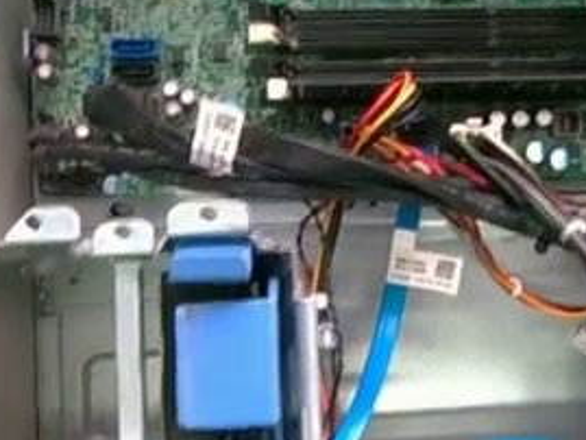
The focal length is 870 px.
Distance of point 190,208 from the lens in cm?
18.5cm
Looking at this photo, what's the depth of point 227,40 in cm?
32.7cm
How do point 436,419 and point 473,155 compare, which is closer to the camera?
Point 473,155
